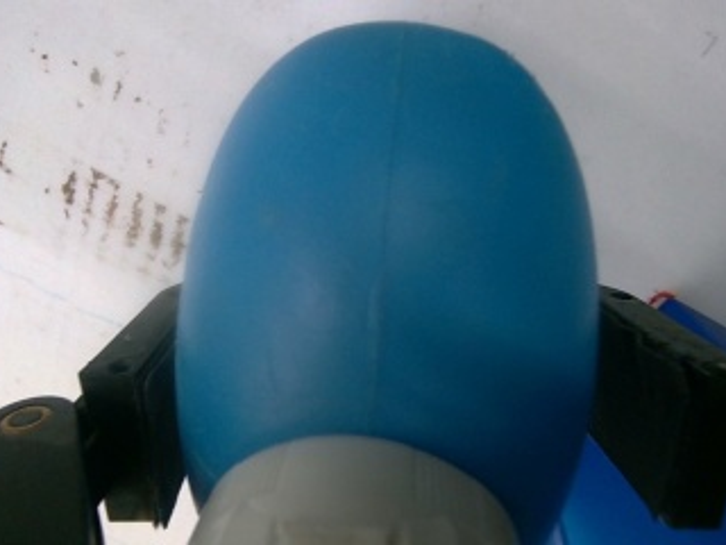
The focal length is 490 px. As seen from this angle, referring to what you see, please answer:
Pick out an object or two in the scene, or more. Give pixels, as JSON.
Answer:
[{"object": "blue bottle", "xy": [393, 273]}]

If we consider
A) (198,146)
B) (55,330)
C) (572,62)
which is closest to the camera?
(572,62)

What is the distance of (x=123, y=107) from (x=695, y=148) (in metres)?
0.23

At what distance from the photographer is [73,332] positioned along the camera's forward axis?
0.859ft

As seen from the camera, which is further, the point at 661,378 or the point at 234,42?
the point at 234,42

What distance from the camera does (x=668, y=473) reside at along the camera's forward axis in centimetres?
7.4

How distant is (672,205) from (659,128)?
0.03 m

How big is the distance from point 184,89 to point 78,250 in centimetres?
10.2

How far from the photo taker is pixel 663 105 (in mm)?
190

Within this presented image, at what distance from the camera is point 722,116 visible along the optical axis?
0.624ft

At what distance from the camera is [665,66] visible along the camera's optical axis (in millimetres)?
185

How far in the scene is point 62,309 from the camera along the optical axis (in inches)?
10.08

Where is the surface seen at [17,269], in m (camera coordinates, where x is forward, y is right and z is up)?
(0.247, -0.182, 0.002)

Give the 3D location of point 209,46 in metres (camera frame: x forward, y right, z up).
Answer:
(0.194, -0.062, 0.091)

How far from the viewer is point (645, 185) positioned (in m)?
0.20

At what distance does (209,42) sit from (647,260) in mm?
205

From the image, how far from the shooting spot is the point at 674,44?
18.1 centimetres

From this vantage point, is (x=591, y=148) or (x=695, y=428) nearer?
(x=695, y=428)
